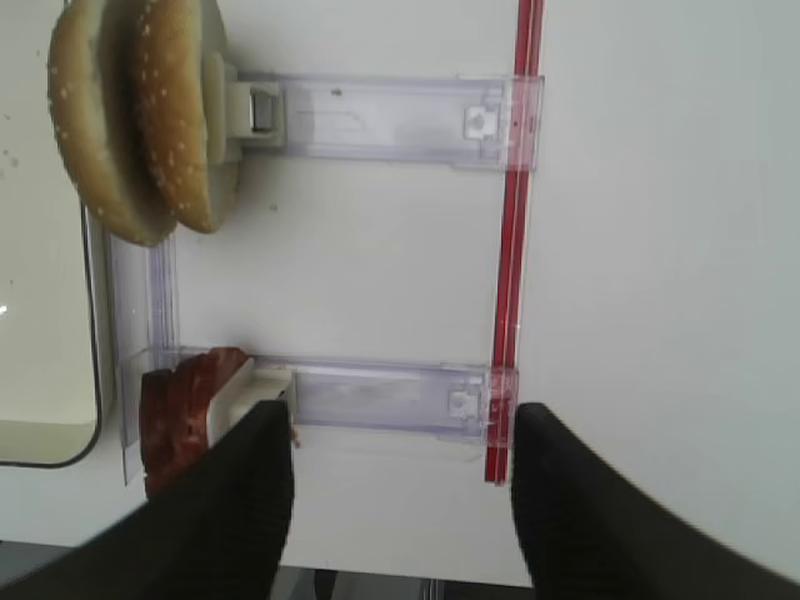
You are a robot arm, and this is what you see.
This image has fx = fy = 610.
For the fingers to line up with the red strip, the hand should shift 0.05 m right.
Going by the hand-eye camera, the hand must shift toward the red strip up.
Along the tool axis, the red strip sits beyond the tool tip by 0.18 m.
